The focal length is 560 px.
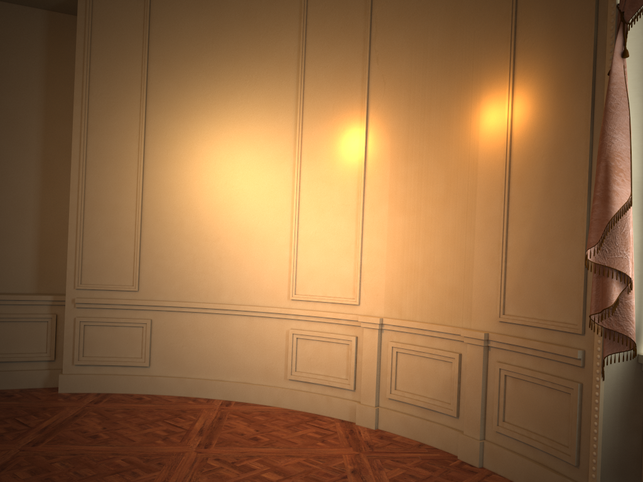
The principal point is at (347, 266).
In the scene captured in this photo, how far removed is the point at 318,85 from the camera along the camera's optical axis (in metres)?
4.90

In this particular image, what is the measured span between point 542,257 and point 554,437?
104 centimetres

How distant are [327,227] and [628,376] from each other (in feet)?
8.78

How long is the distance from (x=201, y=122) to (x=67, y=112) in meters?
1.53

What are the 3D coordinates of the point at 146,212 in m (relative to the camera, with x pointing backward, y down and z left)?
(-5.28, -0.51, 1.90)

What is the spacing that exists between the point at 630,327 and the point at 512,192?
118 cm

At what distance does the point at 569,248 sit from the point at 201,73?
3788 millimetres

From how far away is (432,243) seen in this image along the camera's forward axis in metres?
4.16

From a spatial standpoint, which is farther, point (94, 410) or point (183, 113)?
point (183, 113)

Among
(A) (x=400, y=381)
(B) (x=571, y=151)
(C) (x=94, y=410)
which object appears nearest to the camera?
(B) (x=571, y=151)

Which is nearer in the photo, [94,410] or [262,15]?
[94,410]

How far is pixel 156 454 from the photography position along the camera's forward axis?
12.0 feet

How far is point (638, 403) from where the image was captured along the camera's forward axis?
115 inches

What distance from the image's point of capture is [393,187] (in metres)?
4.44

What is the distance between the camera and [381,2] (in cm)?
456

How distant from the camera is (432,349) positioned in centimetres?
408

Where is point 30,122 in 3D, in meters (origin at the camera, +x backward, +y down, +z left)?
(-5.53, -1.43, 3.15)

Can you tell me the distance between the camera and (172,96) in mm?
5281

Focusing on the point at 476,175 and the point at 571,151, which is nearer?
the point at 571,151

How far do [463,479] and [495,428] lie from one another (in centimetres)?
39

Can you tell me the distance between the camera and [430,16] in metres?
4.23

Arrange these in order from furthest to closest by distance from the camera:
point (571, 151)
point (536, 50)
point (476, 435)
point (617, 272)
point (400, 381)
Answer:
1. point (400, 381)
2. point (476, 435)
3. point (536, 50)
4. point (571, 151)
5. point (617, 272)

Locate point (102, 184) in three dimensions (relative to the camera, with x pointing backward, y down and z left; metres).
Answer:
(-5.25, -0.77, 2.31)
